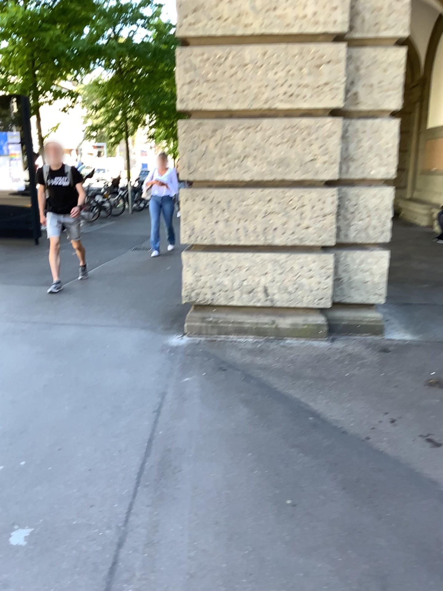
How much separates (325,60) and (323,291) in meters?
1.73

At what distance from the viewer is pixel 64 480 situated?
2248 millimetres

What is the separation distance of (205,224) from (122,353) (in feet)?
3.97

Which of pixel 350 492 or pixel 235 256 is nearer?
pixel 350 492

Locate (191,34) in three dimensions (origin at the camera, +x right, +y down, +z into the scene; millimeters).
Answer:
(-226, -1891, 3582)

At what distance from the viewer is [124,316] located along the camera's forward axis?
473 cm

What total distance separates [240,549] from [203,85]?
3121 millimetres

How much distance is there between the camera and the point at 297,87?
11.9 feet

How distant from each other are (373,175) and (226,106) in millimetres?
1280

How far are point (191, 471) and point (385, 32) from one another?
3367 mm

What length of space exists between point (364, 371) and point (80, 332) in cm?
237

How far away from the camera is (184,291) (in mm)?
4113

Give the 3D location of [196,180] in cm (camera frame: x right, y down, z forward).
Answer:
(-21, -90, 388)

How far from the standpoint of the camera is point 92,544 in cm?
188

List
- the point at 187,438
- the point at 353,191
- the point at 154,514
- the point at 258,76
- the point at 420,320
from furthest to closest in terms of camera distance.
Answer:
the point at 420,320 > the point at 353,191 > the point at 258,76 > the point at 187,438 > the point at 154,514

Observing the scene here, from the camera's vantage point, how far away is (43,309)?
490 cm

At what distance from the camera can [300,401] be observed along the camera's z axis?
3055 millimetres

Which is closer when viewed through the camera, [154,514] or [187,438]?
[154,514]

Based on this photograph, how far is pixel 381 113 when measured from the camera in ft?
12.3

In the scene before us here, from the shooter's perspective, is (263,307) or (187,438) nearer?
(187,438)

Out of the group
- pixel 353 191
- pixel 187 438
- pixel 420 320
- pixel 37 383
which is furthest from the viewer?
pixel 420 320

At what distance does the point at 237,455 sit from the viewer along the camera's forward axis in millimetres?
2467

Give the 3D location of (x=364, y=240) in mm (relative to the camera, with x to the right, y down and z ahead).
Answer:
(1157, -436, 3992)
